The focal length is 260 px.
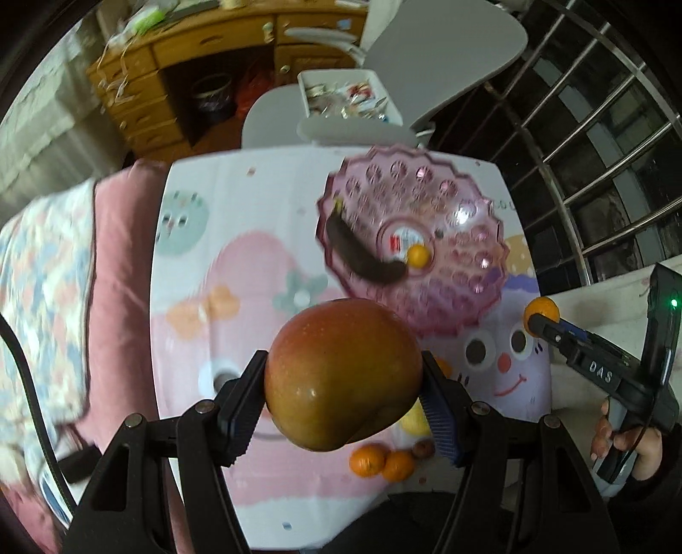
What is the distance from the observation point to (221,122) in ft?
3.74

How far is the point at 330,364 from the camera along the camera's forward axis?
0.273 ft

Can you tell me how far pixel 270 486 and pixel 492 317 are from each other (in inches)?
16.55

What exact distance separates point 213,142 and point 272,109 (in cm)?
68.4

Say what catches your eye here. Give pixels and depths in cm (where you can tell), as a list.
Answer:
- large red-green mango (341, 374): 8.2 cm
- plate (426, 178): 36.9 cm
- wooden desk (169, 64)
- small orange fruit (417, 255): 34.5 cm
- quilt (43, 298)
- cluttered tray (345, 97): 66.4 cm

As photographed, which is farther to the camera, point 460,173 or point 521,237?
point 521,237

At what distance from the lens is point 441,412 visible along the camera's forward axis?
0.264ft

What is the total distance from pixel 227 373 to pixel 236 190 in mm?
270

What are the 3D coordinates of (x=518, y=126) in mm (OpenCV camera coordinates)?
(461, -417, 456)

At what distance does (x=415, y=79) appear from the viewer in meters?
0.46

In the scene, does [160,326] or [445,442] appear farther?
[160,326]

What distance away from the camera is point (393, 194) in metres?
0.38

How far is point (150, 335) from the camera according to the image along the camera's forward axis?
0.30 metres

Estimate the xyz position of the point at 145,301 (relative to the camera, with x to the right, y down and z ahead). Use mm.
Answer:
(-458, 29, 497)

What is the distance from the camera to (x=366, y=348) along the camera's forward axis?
8.7 centimetres

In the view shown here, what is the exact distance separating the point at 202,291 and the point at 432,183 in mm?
377

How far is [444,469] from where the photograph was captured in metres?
0.31

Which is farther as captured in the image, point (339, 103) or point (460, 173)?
point (339, 103)
